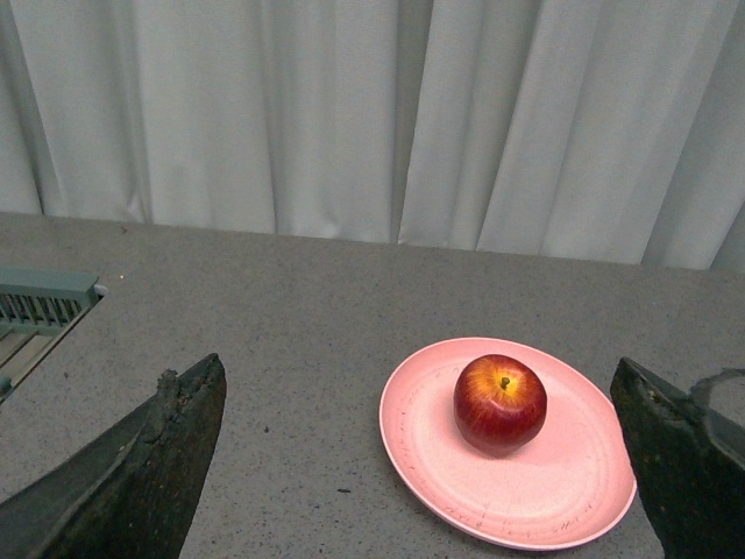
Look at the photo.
jaw tip to the apple distance: 0.304 m
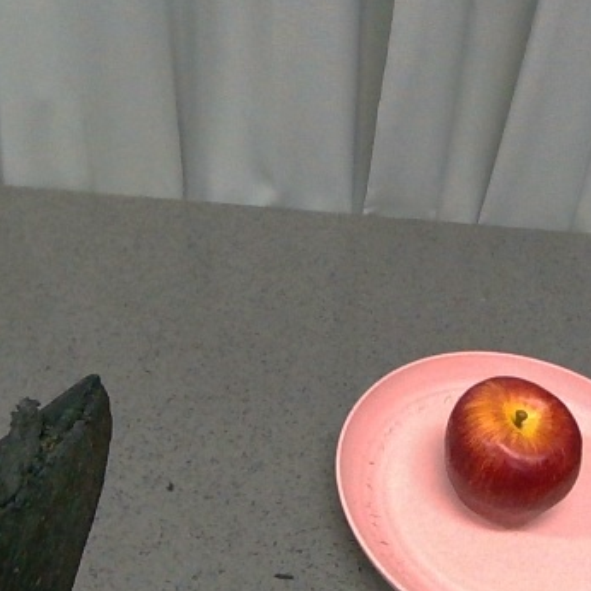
jaw tip to the apple distance: 0.304 m
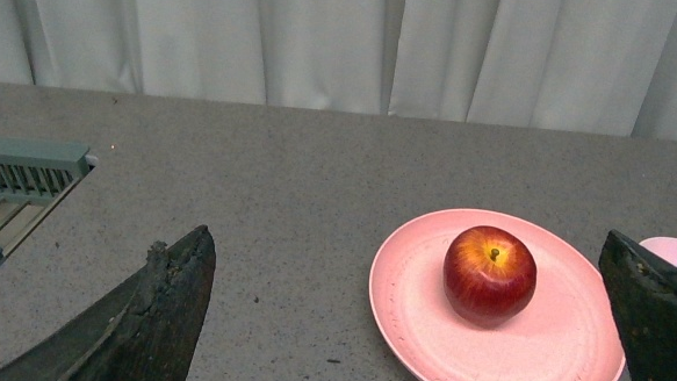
jaw tip to the apple distance: 0.307 m
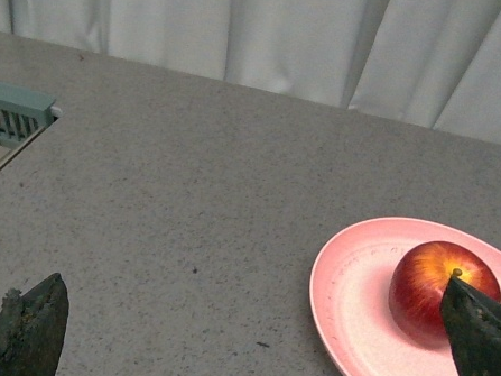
jaw tip to the apple distance: 0.293 m
